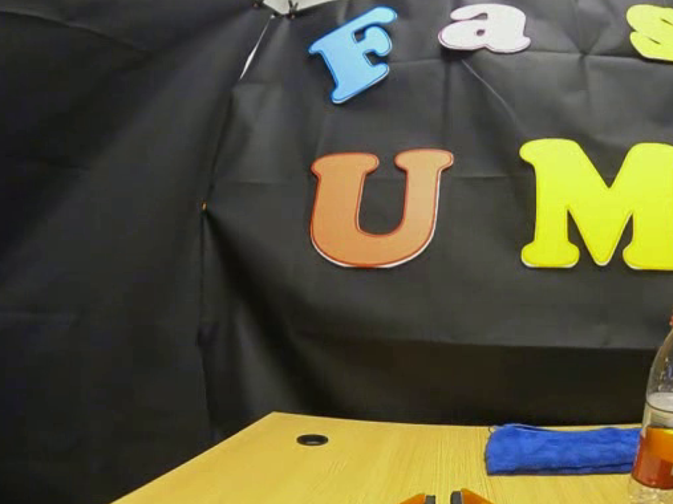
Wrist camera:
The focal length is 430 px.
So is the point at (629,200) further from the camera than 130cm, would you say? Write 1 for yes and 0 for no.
0
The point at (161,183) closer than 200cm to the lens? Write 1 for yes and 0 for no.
1
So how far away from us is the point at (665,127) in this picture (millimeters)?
approx. 647mm
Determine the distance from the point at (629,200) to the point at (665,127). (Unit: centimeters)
approx. 23.4cm
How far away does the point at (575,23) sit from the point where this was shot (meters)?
approx. 0.793m
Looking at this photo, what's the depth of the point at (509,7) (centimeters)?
approx. 88.1cm
